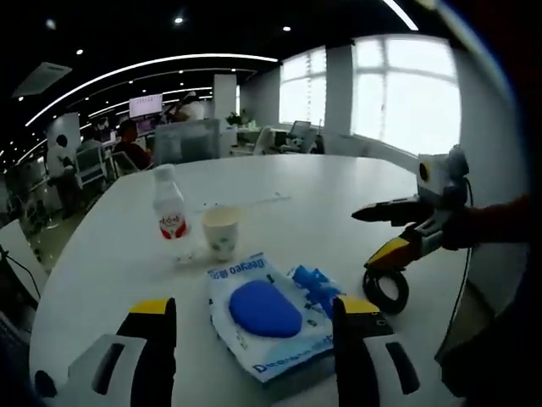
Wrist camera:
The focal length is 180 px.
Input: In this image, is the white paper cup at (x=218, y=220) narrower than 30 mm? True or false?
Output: false
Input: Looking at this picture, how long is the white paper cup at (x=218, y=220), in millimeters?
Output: It's about 94 mm long.
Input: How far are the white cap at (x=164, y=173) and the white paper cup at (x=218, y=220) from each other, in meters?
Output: approx 0.125 m
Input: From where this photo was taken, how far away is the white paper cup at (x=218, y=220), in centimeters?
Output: Its depth is about 31.1 cm.
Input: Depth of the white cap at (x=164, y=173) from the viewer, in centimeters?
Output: Approximately 24.2 cm.
